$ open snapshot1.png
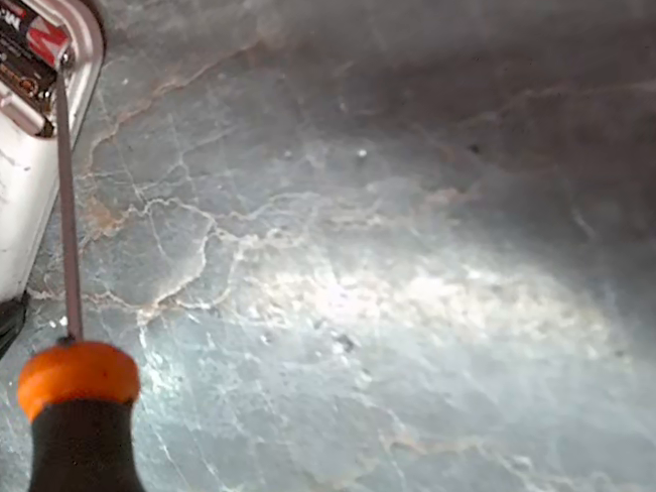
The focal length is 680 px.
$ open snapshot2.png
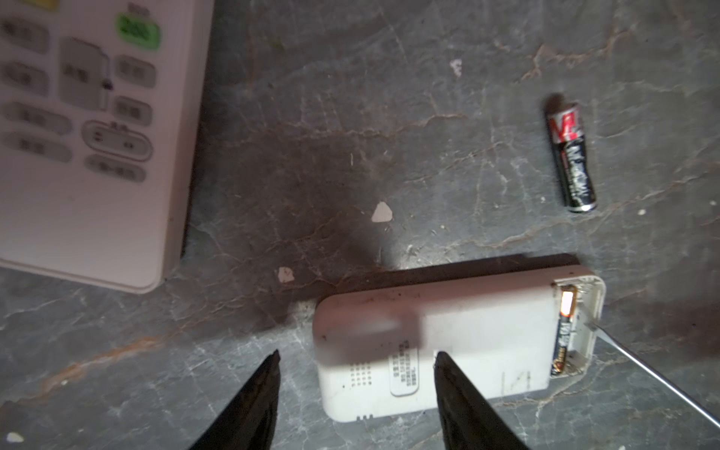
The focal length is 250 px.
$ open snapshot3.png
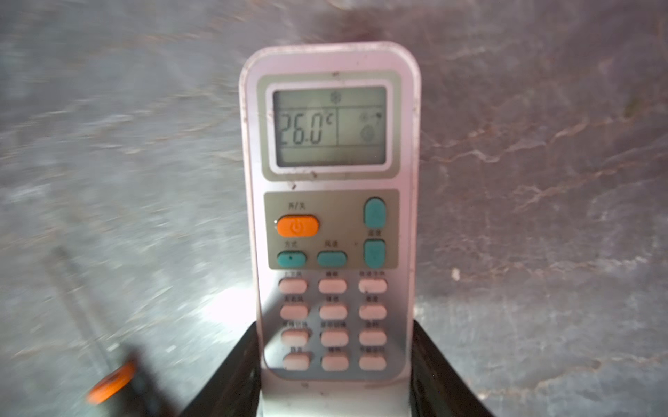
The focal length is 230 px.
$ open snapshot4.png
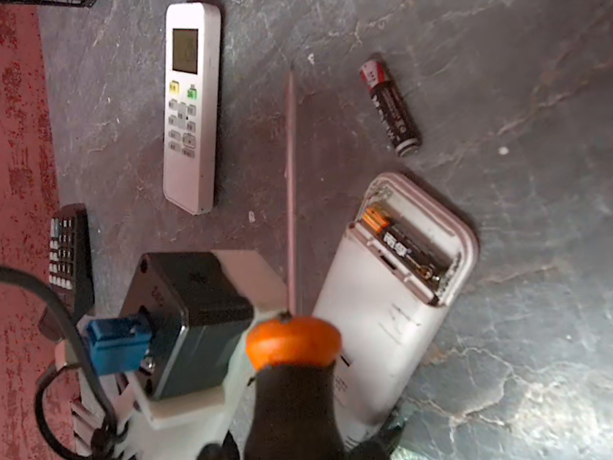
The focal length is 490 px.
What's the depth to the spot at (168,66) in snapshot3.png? 11.7 centimeters
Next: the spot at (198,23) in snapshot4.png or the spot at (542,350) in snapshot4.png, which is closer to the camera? the spot at (542,350) in snapshot4.png
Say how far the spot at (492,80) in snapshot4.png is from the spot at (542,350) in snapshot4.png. 9.3 centimeters
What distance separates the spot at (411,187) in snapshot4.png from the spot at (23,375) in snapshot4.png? 67.8 centimeters
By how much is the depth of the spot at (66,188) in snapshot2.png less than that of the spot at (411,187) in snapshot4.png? 13.6 centimeters
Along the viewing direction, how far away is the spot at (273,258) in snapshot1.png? 15.8 centimeters
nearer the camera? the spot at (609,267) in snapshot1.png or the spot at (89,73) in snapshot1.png the spot at (609,267) in snapshot1.png
